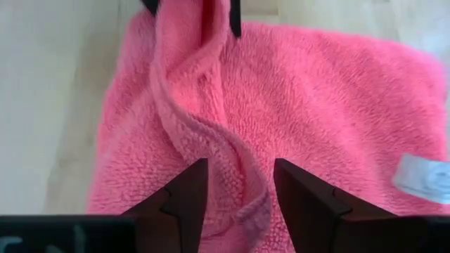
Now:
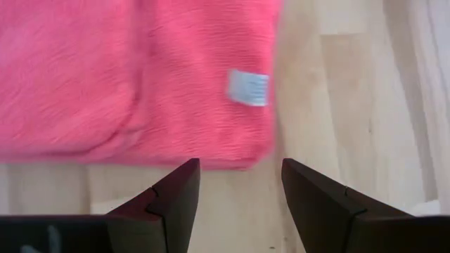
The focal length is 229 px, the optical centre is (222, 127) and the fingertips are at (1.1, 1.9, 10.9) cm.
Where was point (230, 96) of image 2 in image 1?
[404, 188]
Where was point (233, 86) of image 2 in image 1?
[410, 175]
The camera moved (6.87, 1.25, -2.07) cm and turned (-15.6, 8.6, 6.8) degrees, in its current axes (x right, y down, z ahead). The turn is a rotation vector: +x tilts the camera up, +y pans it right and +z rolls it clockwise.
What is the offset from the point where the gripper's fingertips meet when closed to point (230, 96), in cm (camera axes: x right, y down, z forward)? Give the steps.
In image 1: (404, 188)
Lens distortion: small
Corrected for the turn = (404, 188) rotated by (15.6, -8.6, -6.8) degrees = (352, 104)
Parallax in x = 352 - 230 = 122 px
Pixels from centre = 352 - 222 = 130 px
Depth = (focal length * move right - pixels from centre * move ahead) / parallax = (229 * 6.87 - 130 * (-2.07)) / 122 = (1573.23 - (-269.1)) / 122 = 1842.33 / 122 = 15.1 cm
Right of the camera = (x - centre x) * depth / focal length = (230 - 222) * 15.1 / 229 = 0.5 cm
Down from the camera = (y - centre y) * depth / focal length = (96 - 127) * 15.1 / 229 = -2.0 cm
From the fingertips = (right, down, depth) - fingertips = (0.5, -2.0, 15.1) - (1.1, 1.9, 10.9) = (-0.6, -3.9, 4.2) cm
If I closed now, would that point be between the fingertips? no
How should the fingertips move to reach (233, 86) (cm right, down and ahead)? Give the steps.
In image 1: (410, 175)
Lens distortion: small
Corrected for the turn = (410, 175) rotated by (15.6, -8.6, -6.8) degrees = (358, 92)
Parallax in x = 358 - 233 = 125 px
Pixels from centre = 358 - 222 = 136 px
Depth = (focal length * move right - pixels from centre * move ahead) / parallax = (229 * 6.87 - 136 * (-2.07)) / 125 = (1573.23 - (-281.52)) / 125 = 1854.75 / 125 = 14.8 cm
Right of the camera = (x - centre x) * depth / focal length = (233 - 222) * 14.8 / 229 = 0.7 cm
Down from the camera = (y - centre y) * depth / focal length = (86 - 127) * 14.8 / 229 = -2.6 cm
From the fingertips = (right, down, depth) - fingertips = (0.7, -2.6, 14.8) - (1.1, 1.9, 10.9) = (-0.4, -4.5, 3.9) cm
If I closed now, would that point be between the fingertips? no
